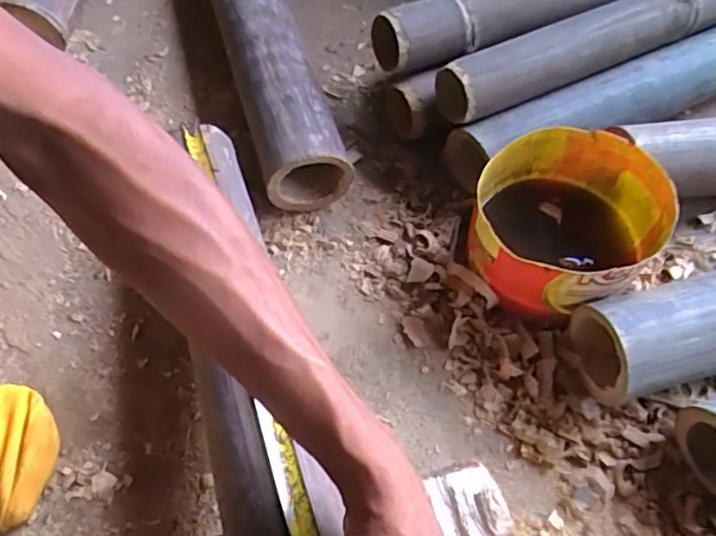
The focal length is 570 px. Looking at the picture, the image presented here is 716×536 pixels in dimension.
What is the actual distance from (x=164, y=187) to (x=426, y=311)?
0.973ft

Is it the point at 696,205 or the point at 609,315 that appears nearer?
the point at 609,315

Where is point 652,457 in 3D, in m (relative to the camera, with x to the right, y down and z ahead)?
(0.225, 0.145, 0.436)

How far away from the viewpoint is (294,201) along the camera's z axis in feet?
1.826

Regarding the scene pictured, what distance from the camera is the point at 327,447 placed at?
0.264 metres

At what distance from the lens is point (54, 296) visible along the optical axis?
513 mm

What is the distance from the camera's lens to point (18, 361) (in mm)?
483

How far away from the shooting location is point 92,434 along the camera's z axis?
452 mm

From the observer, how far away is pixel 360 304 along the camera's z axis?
515 mm

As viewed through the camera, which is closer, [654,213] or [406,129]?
[654,213]

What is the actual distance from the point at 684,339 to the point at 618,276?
61 mm

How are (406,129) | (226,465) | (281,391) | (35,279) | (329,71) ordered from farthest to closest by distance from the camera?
1. (329,71)
2. (406,129)
3. (35,279)
4. (226,465)
5. (281,391)

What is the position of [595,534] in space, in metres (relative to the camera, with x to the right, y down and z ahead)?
(0.173, 0.194, 0.416)

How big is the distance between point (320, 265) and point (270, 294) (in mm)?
268

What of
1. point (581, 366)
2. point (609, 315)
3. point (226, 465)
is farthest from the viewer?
point (581, 366)

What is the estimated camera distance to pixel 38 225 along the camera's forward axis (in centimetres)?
55.2

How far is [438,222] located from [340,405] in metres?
0.314

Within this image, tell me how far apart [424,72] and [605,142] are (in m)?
0.187

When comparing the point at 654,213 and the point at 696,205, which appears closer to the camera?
the point at 654,213

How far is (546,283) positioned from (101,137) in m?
0.323

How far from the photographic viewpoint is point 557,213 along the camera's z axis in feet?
1.683

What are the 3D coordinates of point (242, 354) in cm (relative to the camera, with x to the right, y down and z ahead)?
(-5.4, 4.0, 26.5)

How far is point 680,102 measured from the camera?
0.566 meters
